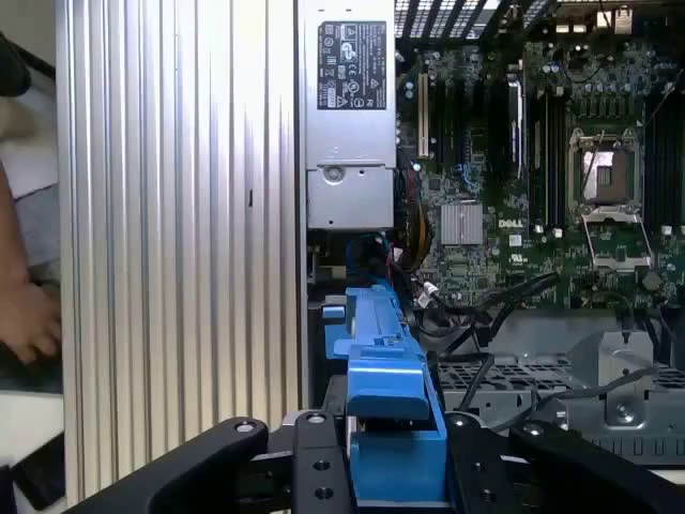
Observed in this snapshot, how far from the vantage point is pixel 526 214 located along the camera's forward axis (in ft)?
1.478

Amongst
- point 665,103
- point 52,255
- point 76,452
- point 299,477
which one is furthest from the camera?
point 52,255

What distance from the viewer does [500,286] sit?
0.455 meters

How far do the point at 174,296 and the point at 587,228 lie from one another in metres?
0.449

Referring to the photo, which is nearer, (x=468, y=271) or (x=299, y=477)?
(x=299, y=477)

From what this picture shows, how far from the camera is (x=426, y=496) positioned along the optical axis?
0.103m

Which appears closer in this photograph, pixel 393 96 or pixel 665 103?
pixel 393 96

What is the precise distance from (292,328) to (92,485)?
29.6 cm

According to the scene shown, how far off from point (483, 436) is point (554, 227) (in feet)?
1.269

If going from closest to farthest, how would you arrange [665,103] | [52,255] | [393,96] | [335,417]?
[335,417], [393,96], [665,103], [52,255]

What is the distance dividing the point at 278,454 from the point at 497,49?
0.468 meters

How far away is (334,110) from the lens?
304 millimetres

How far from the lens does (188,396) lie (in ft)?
1.570

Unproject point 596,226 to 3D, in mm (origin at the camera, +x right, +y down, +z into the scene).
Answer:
(273, -38, 452)

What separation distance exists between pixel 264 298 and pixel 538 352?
1.028 feet

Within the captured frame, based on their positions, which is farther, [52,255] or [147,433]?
[52,255]

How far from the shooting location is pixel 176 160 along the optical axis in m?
0.472

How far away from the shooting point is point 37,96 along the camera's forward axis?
628 mm

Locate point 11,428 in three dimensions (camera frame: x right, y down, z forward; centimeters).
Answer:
(-48.3, 24.3, 60.9)

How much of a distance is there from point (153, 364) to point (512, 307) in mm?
387

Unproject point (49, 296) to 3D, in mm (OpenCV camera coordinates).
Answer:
(-436, 51, 623)

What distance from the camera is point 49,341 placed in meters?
0.601

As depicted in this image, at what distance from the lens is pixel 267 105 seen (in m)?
0.473
